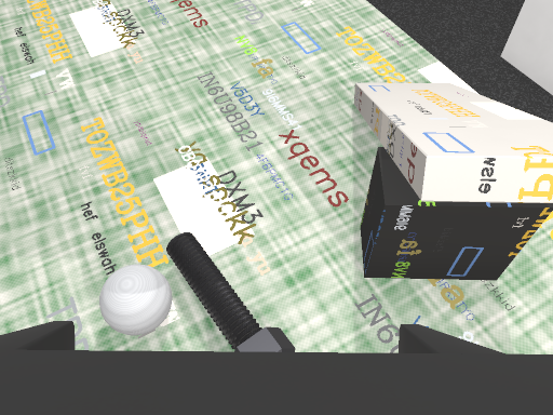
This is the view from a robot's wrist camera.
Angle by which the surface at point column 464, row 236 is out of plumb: 0°
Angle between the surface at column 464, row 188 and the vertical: 33°
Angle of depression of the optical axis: 55°
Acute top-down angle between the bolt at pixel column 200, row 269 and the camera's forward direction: 34°
